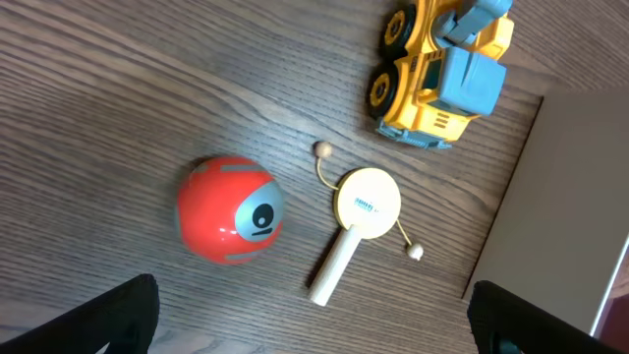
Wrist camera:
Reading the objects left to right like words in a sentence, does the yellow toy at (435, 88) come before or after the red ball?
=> after
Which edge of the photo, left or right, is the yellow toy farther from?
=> left
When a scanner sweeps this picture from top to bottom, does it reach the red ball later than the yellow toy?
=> yes
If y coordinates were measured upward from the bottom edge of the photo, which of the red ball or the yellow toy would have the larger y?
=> the yellow toy
